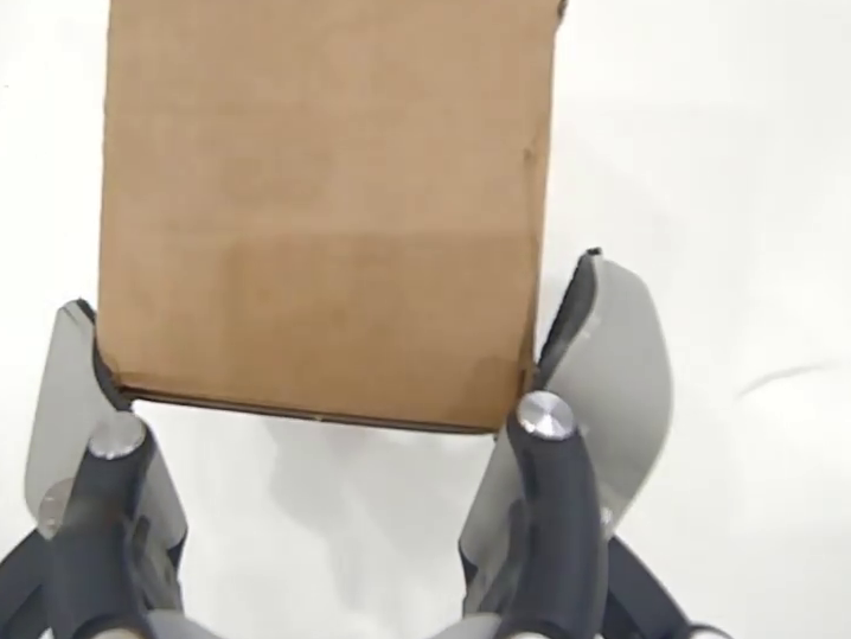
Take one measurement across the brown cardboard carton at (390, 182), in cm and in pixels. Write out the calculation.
Physical span: about 7.6 cm
Endpoints: (104, 171), (545, 188)
Span in pixels = sqrt((545 - 104)^2 + (188 - 171)^2) = 441 px
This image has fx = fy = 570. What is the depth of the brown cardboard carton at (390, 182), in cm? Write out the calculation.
Distance = focal length * physical span / span in pixels = 570 * 7.6 / 441 = 9.8 cm
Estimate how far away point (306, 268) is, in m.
0.096
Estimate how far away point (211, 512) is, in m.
0.203
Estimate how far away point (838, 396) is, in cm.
14.8
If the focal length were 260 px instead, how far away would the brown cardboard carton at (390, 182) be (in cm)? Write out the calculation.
Distance = focal length * physical span / span in pixels = 260 * 7.6 / 441 = 4.5 cm
